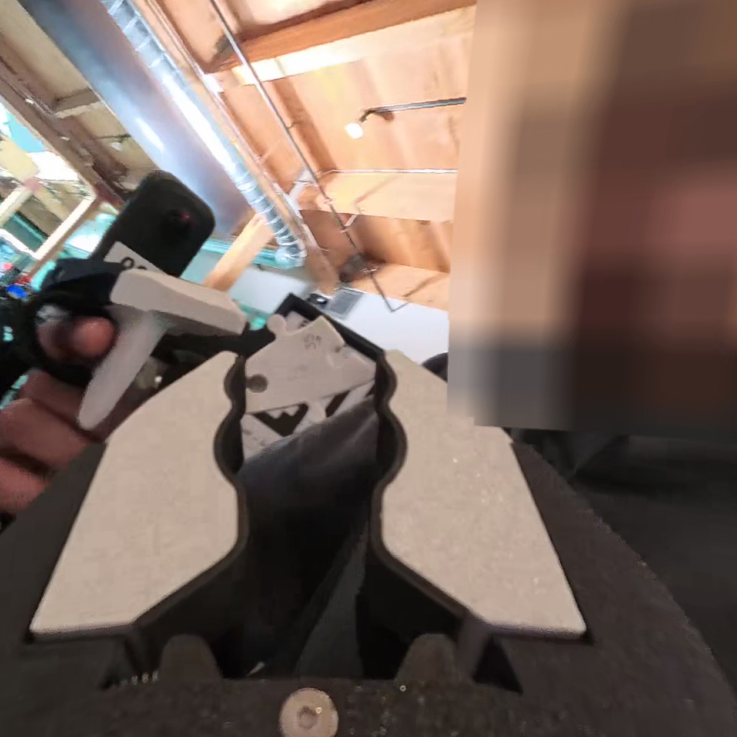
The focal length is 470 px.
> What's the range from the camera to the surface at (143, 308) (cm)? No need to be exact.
15 centimetres
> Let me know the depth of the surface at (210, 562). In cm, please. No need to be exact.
7 centimetres
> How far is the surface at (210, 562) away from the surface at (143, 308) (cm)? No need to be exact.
11 centimetres
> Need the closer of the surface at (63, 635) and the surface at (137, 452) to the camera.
the surface at (63, 635)
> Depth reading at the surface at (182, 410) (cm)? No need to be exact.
10 centimetres
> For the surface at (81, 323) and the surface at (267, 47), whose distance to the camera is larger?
the surface at (267, 47)
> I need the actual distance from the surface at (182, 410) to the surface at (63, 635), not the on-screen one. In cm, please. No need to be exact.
5 centimetres
